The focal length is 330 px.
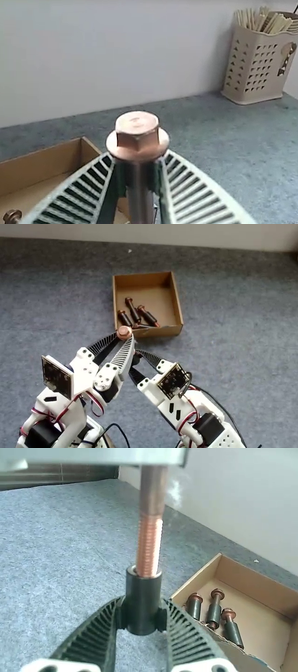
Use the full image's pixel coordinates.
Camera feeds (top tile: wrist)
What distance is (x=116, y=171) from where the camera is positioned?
120mm

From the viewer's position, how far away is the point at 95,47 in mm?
521

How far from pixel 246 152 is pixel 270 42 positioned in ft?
0.72

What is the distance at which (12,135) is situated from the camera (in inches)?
19.45

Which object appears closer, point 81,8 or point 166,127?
point 81,8

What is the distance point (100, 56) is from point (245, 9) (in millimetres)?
310

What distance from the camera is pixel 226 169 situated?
19.31 inches

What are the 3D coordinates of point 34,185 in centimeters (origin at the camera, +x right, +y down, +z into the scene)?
(-14.2, 9.0, 40.3)

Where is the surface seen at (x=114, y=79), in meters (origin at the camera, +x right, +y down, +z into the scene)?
(-0.060, -0.057, 0.572)

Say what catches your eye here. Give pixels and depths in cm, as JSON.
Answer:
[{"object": "bolt", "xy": [136, 136], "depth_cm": 11.3}]

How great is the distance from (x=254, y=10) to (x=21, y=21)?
43.7cm

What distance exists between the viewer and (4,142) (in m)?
0.48

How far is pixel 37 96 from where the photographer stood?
514mm

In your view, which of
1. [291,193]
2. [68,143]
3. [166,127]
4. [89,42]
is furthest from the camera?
[166,127]

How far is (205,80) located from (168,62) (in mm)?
115

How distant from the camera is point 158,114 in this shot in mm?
608

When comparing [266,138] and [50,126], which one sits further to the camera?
[266,138]

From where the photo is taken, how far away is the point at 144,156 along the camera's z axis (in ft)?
0.38
